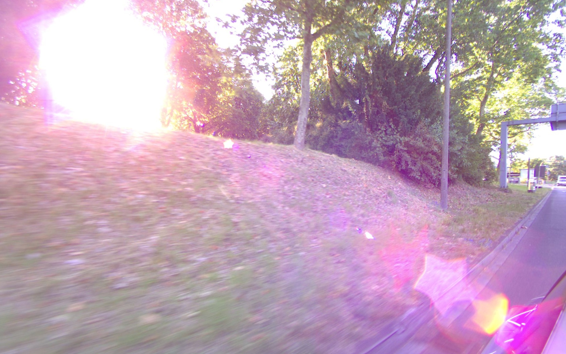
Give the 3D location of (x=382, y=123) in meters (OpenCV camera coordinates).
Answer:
(5.24, -2.73, 15.64)

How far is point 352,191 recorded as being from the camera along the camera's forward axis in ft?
30.0

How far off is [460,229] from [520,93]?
33698mm

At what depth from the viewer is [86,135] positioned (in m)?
6.51

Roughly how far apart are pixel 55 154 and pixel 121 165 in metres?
1.10

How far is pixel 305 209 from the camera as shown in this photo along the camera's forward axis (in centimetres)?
689

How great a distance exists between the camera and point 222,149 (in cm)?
860

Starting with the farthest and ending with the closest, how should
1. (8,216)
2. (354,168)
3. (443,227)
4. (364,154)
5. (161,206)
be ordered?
(364,154) > (354,168) > (443,227) > (161,206) > (8,216)

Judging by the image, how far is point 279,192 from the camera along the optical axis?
732 cm

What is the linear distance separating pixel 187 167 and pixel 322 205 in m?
3.40

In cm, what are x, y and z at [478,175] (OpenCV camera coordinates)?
(1416, -8, 2156)

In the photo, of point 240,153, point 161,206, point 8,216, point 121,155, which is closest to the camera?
point 8,216

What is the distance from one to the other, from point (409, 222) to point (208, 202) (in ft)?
17.4

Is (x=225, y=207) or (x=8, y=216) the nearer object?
(x=8, y=216)

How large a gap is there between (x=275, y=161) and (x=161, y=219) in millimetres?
5024

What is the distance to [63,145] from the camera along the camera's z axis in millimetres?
5873

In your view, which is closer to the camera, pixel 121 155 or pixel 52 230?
pixel 52 230

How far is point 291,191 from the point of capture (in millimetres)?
7644

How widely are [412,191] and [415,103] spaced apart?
18.8ft

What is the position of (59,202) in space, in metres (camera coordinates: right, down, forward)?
(-3.33, 0.36, 4.36)

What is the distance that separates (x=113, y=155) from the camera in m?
6.20

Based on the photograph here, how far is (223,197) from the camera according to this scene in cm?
604

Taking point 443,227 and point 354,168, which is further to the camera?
point 354,168
